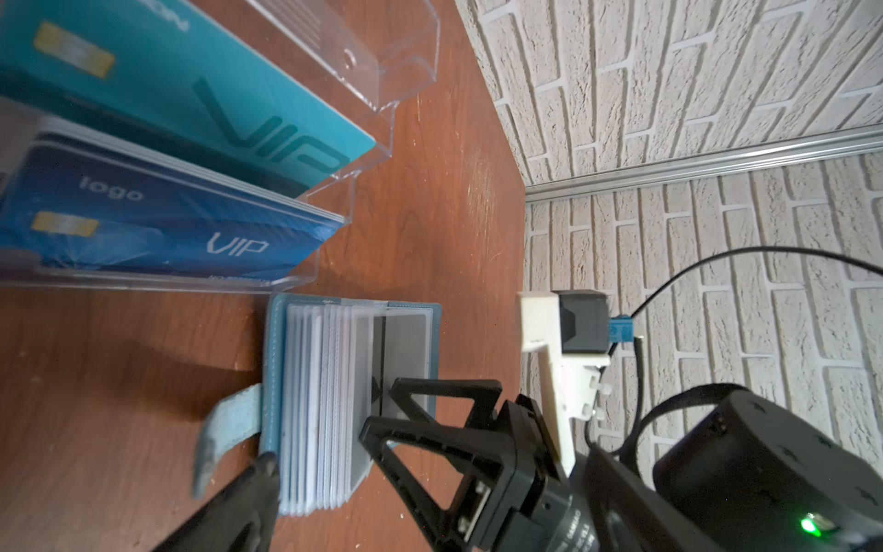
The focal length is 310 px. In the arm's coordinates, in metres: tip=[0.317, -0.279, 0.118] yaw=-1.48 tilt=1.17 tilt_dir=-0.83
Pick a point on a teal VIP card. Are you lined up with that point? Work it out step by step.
Teal VIP card: at (136, 67)
Going straight down, the gripper lands at: (237, 424)
Gap right in the picture ≈ -0.061 m
Gap up in the picture ≈ 0.098 m
Picture right, in the arm's axes = (cos(yaw), sin(yaw)) = (cos(-1.48), sin(-1.48)) = (0.091, -0.996)
Picture up, in the arm's axes = (-sin(yaw), cos(yaw)) = (0.996, 0.091)
Move = gap right * picture right + gap up * picture up = -0.061 * (0.091, -0.996) + 0.098 * (0.996, 0.091) = (0.092, 0.070) m
Target = tip + move = (0.317, -0.279) + (0.092, 0.070) = (0.409, -0.209) m
Length of the move = sqrt(0.092^2 + 0.070^2) = 0.116 m
Lined up (within 0.02 m)? 0.116 >= 0.02, so no
